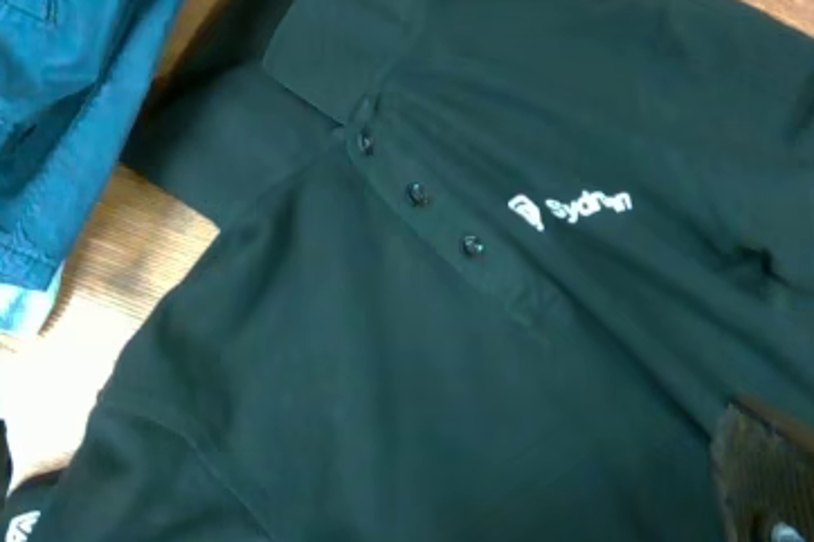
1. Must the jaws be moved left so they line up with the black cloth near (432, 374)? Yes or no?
no
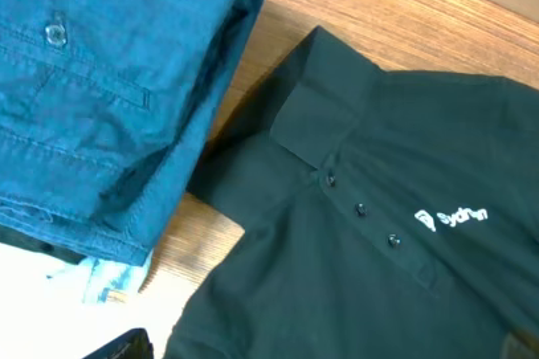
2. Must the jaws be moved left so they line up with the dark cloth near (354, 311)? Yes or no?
no
